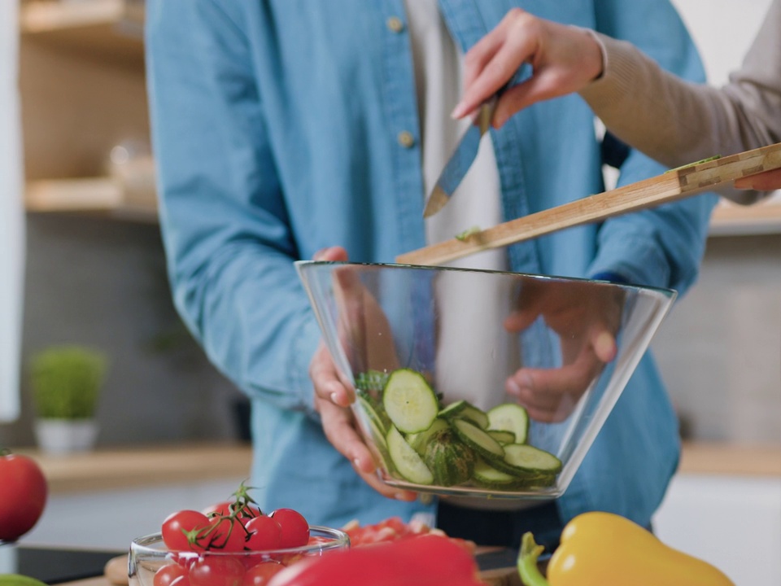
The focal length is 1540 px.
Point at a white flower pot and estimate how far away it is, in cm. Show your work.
Position in the image: (66, 435)
Endpoints: (36, 436), (96, 435)
Size in pixels = sqrt((96 - 36)**2 + (436 - 435)**2) = 60 px
True size ~ 9.3 cm
Depth = focal length * true size / size in pixels = 1540 * 9.3 / 60 = 238.7 cm
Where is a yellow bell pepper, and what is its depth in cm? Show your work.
Position in the image: (615, 558)
Endpoints: (521, 549), (725, 575)
Size in pixels = sqrt((725 - 521)**2 + (575 - 549)**2) = 206 px
True size ~ 11.2 cm
Depth = focal length * true size / size in pixels = 1540 * 11.2 / 206 = 83.7 cm
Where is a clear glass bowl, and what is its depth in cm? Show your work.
Position in the image: (483, 364)
Endpoints: (325, 342), (627, 379)
Size in pixels = sqrt((627 - 325)**2 + (379 - 342)**2) = 304 px
True size ~ 19.3 cm
Depth = focal length * true size / size in pixels = 1540 * 19.3 / 304 = 97.8 cm
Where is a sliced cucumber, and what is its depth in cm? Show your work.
Position in the image: (409, 401)
Endpoints: (397, 369), (420, 430)
Size in pixels = sqrt((420 - 397)**2 + (430 - 369)**2) = 65 px
True size ~ 4.1 cm
Depth = focal length * true size / size in pixels = 1540 * 4.1 / 65 = 97.1 cm
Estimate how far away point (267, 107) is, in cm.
129.4
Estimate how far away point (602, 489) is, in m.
1.237
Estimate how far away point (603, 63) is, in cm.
115.7
